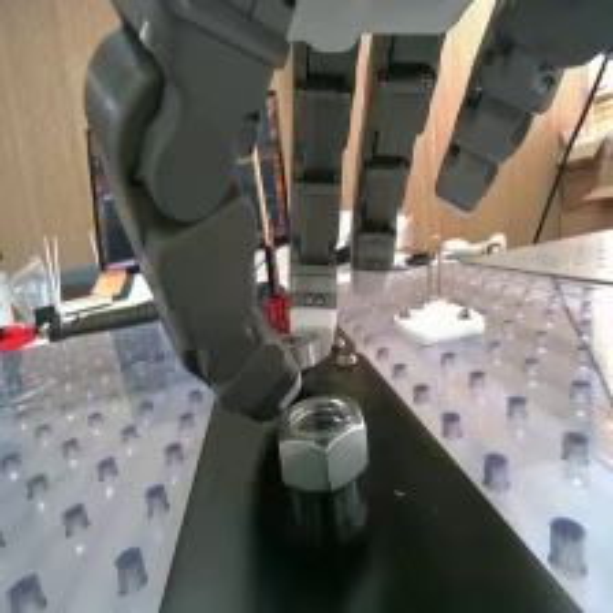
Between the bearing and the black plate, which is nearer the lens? The black plate.
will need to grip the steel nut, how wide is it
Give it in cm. 1.8 cm.
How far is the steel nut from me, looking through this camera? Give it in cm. 7.4 cm.
